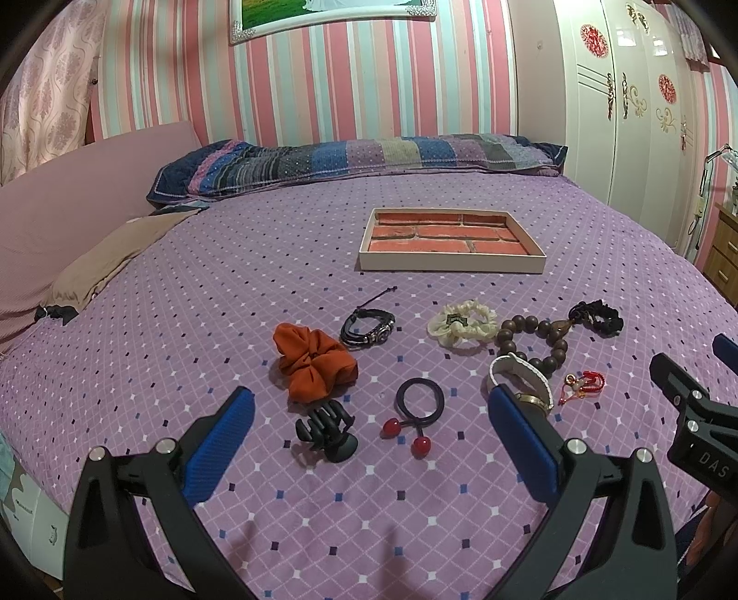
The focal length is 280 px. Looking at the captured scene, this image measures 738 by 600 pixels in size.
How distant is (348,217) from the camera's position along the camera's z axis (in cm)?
71.2

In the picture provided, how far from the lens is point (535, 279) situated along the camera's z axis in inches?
16.94

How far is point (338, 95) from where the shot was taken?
4.811 ft

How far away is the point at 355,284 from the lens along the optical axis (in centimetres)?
45.3

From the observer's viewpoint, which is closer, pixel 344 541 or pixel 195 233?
pixel 344 541

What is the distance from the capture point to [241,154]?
4.673 feet

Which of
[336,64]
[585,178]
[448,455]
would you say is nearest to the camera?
[448,455]

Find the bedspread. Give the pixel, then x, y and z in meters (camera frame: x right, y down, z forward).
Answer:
(185, 286), at (-0.382, -0.033, 0.497)

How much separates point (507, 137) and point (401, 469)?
1.879 meters

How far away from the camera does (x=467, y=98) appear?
1.439m

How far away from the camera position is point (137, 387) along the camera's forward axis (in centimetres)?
28.1

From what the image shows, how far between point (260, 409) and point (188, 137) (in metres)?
2.090

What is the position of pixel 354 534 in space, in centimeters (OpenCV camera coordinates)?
(-1.2, 18.2, 16.9)

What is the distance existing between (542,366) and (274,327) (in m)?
0.339

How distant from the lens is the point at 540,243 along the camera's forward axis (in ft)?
1.767

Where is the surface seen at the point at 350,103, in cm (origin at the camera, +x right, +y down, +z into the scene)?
(-12.6, -128.5, 150.4)

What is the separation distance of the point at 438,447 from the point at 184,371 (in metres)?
0.317

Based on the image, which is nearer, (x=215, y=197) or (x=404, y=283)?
(x=404, y=283)
